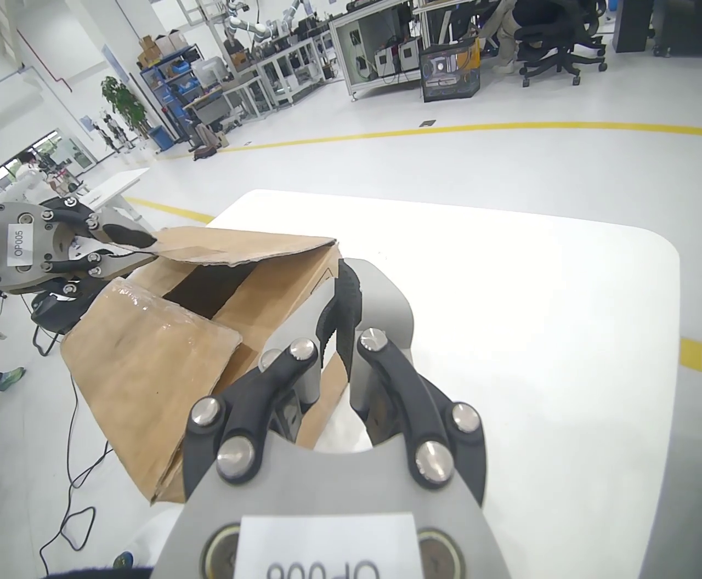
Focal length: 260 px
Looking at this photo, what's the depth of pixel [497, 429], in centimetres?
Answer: It's about 25 centimetres away.
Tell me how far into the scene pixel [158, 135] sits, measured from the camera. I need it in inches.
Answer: 206 inches or so.
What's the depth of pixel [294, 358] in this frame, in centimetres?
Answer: That's 8 centimetres.
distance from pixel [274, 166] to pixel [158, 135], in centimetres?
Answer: Around 435 centimetres, point to point.
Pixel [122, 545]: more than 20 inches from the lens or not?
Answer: yep
